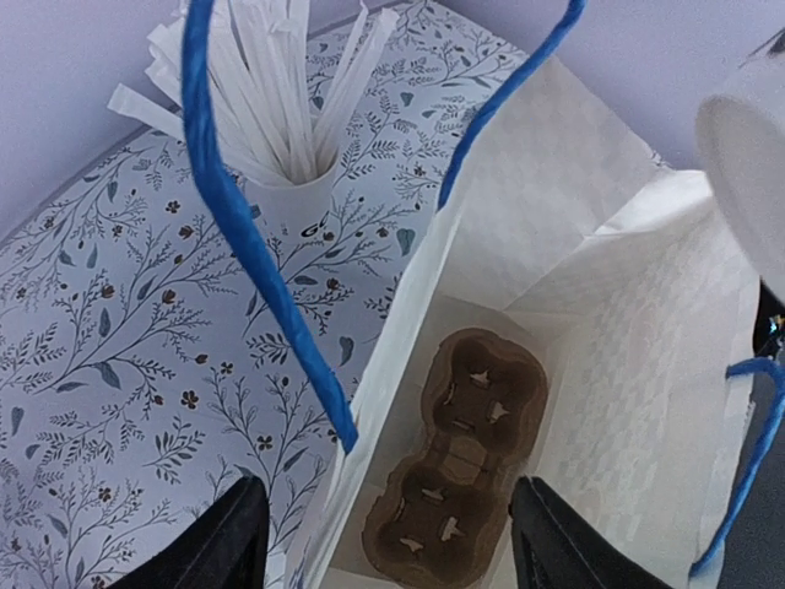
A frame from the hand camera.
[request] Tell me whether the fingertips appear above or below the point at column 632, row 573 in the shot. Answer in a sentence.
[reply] In the shot, the fingertips are above the point at column 632, row 573.
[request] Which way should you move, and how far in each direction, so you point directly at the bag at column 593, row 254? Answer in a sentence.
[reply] I'd say 11.7 centimeters to the right and 1.0 centimeters up.
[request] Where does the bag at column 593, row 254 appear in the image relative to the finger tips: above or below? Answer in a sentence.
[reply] In the image, the bag at column 593, row 254 is above the finger tips.
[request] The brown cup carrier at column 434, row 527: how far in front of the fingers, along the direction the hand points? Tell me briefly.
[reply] Still 13.4 centimeters.
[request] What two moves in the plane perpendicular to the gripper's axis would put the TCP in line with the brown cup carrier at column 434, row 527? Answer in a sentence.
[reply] Jog 3.8 centimeters to the right and 22.8 centimeters down.
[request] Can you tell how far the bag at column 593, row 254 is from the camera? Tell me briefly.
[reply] Around 22.1 centimeters.
